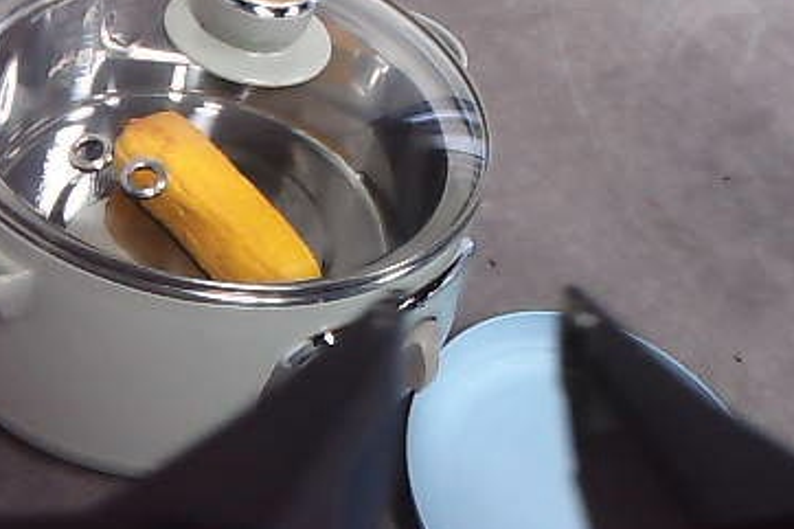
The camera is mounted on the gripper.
Q: Which border of the image, left or right, is farther from the yellow-orange corn seen at (216,200)?
a: right
b: left
A: a: right
Q: Scanning the camera image from right to left, does the yellow-orange corn seen at (216,200) show up later than the gripper?
a: no
b: yes
A: b: yes
